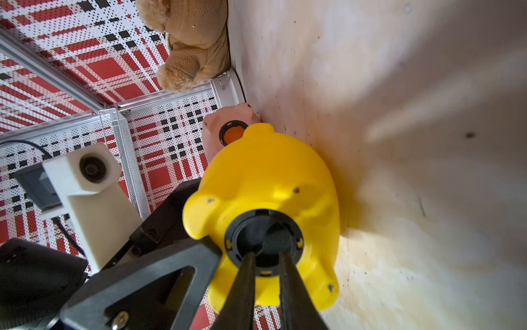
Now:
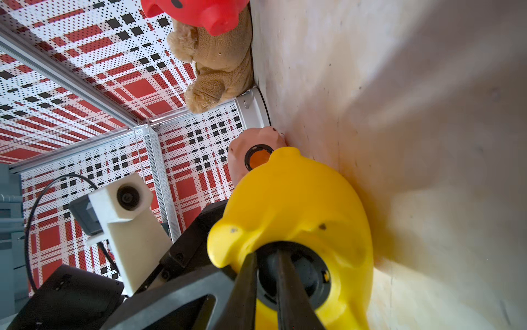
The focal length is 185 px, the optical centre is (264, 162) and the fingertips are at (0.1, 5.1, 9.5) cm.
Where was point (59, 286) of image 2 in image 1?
[11, 259]
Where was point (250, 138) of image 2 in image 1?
[225, 114]
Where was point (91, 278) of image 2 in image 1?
[49, 252]
